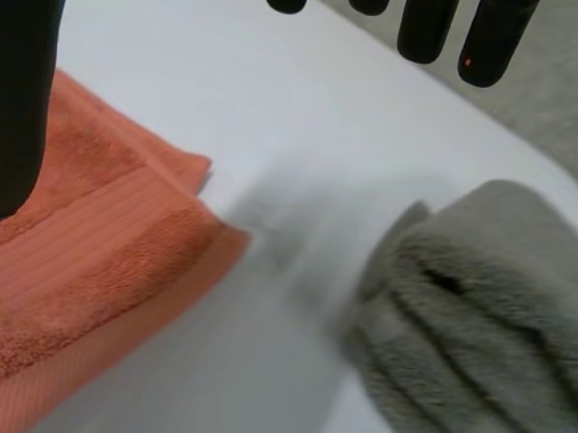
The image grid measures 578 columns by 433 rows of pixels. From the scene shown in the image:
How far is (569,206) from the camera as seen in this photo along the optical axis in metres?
0.528

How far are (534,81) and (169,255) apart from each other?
478mm

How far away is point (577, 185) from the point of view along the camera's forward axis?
0.581 m

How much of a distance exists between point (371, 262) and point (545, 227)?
0.108 metres

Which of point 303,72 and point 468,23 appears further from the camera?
point 468,23

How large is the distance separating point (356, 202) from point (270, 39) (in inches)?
7.83

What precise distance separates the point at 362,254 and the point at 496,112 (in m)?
0.362

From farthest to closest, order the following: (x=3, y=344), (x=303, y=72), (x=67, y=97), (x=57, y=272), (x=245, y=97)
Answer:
(x=303, y=72)
(x=245, y=97)
(x=67, y=97)
(x=57, y=272)
(x=3, y=344)

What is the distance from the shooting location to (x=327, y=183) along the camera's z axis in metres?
0.353

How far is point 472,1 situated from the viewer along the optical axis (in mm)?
543

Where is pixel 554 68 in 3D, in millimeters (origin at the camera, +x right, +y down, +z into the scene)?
(281, -157, 546)

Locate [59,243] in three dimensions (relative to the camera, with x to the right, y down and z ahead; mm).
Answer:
(-100, 12, 227)

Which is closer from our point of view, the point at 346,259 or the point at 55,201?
the point at 55,201

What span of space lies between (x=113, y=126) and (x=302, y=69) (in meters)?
0.219

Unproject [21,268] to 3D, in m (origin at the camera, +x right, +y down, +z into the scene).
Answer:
(-0.109, 0.021, 0.212)

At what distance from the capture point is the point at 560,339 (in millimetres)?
200

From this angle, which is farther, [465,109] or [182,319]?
[465,109]

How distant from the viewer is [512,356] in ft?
0.681

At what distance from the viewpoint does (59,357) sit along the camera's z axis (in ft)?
0.630

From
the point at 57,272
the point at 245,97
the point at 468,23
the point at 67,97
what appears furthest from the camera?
the point at 468,23

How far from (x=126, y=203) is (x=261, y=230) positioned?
7.6 cm

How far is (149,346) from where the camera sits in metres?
0.221

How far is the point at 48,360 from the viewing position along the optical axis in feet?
0.620
